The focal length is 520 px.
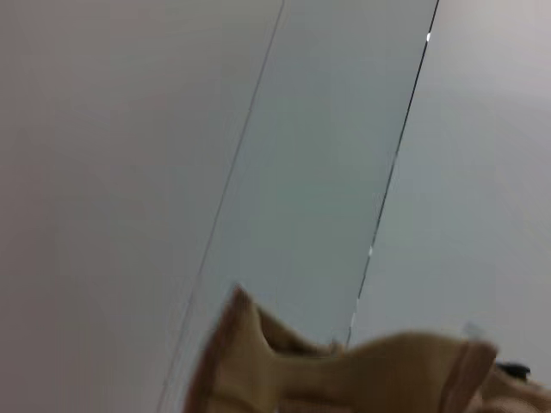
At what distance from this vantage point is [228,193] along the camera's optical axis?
0.684 metres

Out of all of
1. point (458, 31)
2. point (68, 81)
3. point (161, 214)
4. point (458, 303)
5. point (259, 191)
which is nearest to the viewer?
point (68, 81)

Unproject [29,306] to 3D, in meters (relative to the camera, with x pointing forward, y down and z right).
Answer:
(0.495, 0.092, -0.224)

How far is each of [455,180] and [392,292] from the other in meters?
0.227

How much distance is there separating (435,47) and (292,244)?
0.518 meters

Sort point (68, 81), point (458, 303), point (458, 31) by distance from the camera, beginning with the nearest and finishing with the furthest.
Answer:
1. point (68, 81)
2. point (458, 303)
3. point (458, 31)

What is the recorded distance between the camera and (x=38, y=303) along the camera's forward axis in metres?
0.502

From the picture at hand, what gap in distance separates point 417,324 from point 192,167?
485mm

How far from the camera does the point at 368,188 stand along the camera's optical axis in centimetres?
94.9

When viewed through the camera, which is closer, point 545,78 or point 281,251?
point 281,251

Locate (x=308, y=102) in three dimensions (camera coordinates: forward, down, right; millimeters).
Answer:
(789, -160, 58)

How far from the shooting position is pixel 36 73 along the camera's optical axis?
47.4 centimetres

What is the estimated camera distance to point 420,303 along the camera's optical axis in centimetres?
88.6

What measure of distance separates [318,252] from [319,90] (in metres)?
0.256

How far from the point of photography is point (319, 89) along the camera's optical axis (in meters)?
0.806

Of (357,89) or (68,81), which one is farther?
(357,89)

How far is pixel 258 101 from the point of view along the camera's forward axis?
703mm

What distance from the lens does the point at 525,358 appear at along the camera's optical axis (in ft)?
2.587

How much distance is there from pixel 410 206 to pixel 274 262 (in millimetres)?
318

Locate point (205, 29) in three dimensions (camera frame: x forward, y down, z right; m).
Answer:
(0.615, -0.209, -0.075)

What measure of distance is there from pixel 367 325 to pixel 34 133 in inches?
25.18

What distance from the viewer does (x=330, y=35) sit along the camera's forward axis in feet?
2.643
